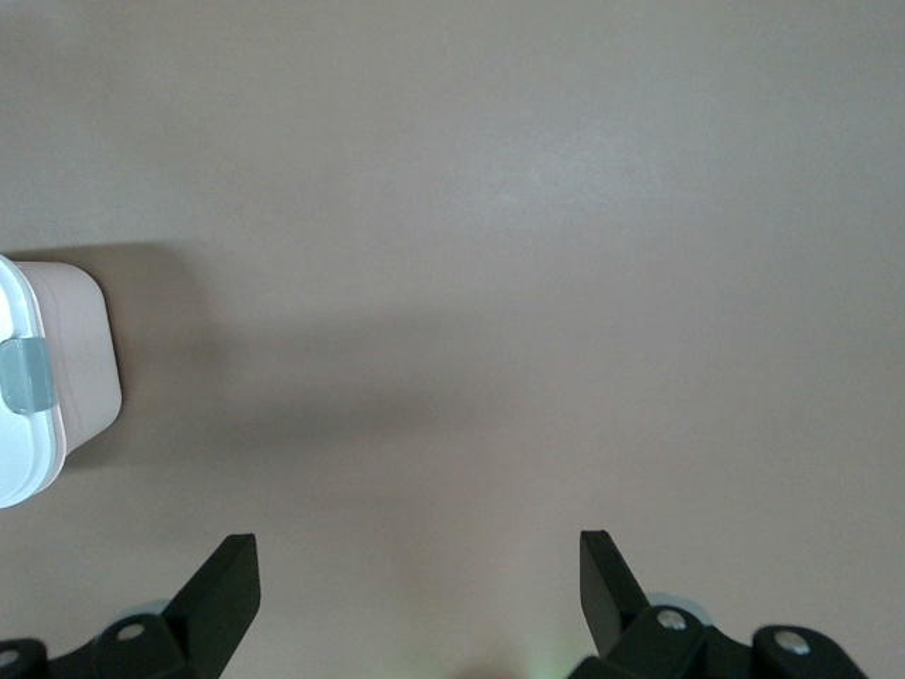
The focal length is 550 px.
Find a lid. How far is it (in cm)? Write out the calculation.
Location: (26, 381)
Edge pixels: (28, 285), (28, 495)
Apparent span = 495 - 285 = 210 px
Real span ~ 19.7 cm
Depth = focal length * real span / apparent span = 550 * 19.7 / 210 = 51.6 cm
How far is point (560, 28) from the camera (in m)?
0.55
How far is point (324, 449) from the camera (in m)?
0.65
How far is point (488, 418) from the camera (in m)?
0.63
